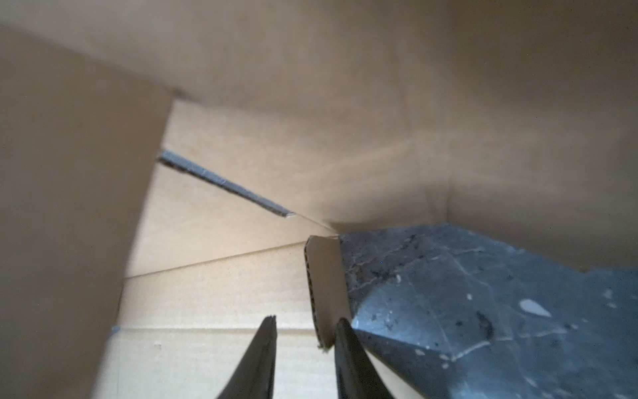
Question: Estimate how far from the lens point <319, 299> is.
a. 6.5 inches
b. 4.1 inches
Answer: b

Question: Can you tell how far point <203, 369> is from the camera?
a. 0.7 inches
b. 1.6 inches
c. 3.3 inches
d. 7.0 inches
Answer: d

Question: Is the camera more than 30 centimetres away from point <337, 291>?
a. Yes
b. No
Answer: b

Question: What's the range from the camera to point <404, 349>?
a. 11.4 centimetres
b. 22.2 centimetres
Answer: a

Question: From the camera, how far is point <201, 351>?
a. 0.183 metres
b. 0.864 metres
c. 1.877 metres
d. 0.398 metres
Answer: a

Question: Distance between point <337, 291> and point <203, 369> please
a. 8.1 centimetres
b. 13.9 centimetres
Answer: b

